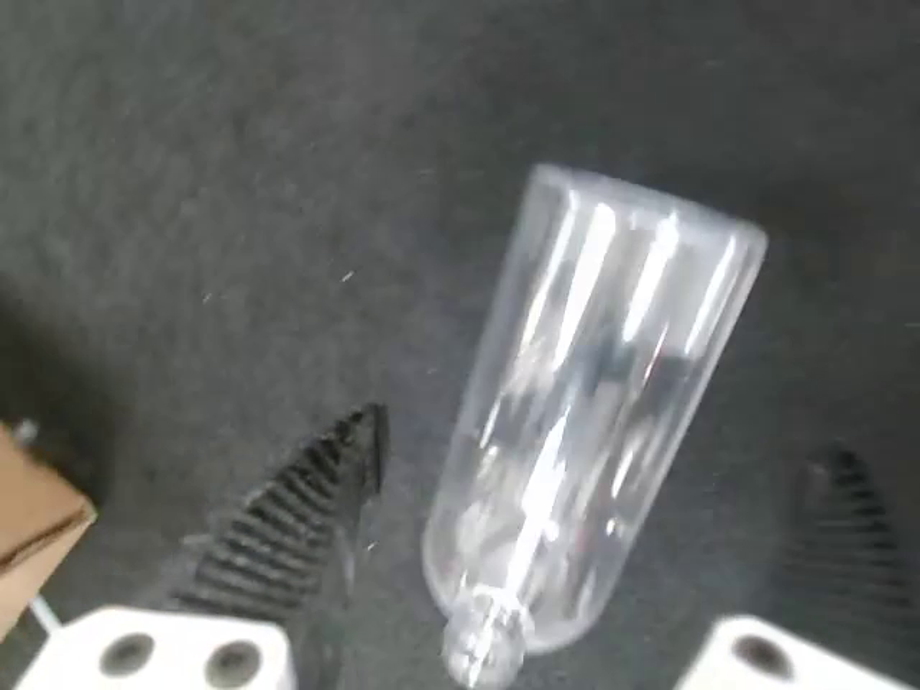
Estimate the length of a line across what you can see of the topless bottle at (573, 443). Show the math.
Physical size ~ 5.4 cm
Edges: (460, 409), (665, 471)
Apparent size = sqrt((665 - 460)**2 + (471 - 409)**2) = 214 px
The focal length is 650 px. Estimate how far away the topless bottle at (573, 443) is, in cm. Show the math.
Depth = focal length * physical size / apparent size = 650 * 5.4 / 214 = 16.4 cm
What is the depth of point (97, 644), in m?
0.074
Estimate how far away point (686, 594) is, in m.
0.170
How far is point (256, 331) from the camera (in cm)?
18.0
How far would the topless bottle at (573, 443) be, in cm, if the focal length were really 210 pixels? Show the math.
Depth = focal length * physical size / apparent size = 210 * 5.4 / 214 = 5.3 cm
